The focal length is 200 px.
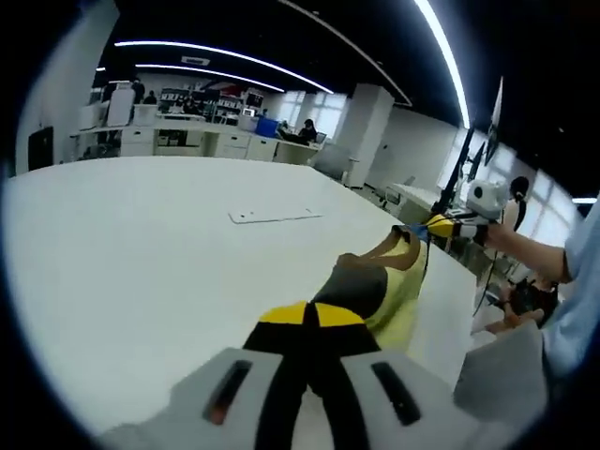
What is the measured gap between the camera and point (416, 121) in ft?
13.15

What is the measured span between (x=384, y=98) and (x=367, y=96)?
1.368ft

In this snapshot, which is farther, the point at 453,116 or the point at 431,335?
the point at 453,116

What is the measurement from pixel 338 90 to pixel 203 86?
4.27 meters

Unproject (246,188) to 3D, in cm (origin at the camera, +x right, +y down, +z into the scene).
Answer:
(-21.4, -11.0, 64.7)

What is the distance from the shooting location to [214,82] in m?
4.69

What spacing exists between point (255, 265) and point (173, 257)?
15.7 centimetres

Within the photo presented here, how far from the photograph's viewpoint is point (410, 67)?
236.0 centimetres

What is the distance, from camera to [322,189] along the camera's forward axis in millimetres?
890

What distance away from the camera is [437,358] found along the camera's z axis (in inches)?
9.56

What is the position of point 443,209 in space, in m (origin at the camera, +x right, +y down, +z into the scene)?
(0.730, -0.063, 0.888)

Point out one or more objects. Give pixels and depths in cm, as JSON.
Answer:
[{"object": "table", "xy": [141, 244], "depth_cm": 27.7}]

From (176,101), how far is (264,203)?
6.37 metres

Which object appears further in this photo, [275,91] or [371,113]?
[275,91]

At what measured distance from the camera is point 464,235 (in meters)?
0.28

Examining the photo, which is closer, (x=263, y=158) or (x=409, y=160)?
(x=263, y=158)

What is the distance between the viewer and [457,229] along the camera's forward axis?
278mm

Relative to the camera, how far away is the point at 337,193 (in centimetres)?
91.5
